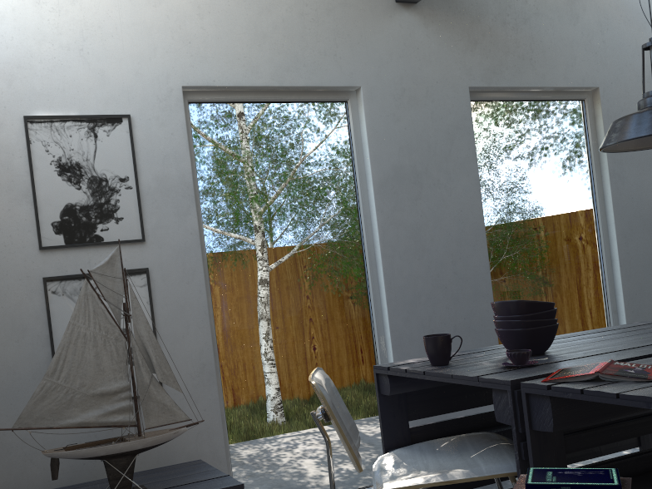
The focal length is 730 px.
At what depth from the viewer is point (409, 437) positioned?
2940 millimetres

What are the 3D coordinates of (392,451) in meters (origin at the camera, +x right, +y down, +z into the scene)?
(0.25, 0.81, 2.85)

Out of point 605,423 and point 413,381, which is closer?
point 605,423

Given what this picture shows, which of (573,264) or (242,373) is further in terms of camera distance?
(573,264)

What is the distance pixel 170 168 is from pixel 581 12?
281 centimetres

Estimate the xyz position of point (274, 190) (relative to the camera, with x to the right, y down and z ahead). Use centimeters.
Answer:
(-26, -27, 370)

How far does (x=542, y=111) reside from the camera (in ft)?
15.0

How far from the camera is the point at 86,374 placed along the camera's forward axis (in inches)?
104

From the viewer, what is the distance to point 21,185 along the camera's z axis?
9.94 ft

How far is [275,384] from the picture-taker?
11.8 ft

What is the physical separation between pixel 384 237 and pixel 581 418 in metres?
1.85

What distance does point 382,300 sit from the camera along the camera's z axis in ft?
12.7

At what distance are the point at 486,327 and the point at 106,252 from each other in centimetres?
214

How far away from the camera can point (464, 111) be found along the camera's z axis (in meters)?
4.20

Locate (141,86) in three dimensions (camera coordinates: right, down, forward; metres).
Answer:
(-0.84, -0.73, 3.33)

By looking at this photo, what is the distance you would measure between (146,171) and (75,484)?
4.66ft

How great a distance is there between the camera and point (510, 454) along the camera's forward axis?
2.49m

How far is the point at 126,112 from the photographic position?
3284 mm

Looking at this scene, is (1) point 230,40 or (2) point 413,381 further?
(1) point 230,40

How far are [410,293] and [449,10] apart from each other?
5.22ft

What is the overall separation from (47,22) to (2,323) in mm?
1338

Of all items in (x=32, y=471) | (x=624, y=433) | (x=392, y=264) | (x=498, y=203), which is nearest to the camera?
(x=624, y=433)

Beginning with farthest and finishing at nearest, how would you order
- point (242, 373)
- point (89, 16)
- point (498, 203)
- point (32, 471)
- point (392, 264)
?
1. point (498, 203)
2. point (392, 264)
3. point (242, 373)
4. point (89, 16)
5. point (32, 471)
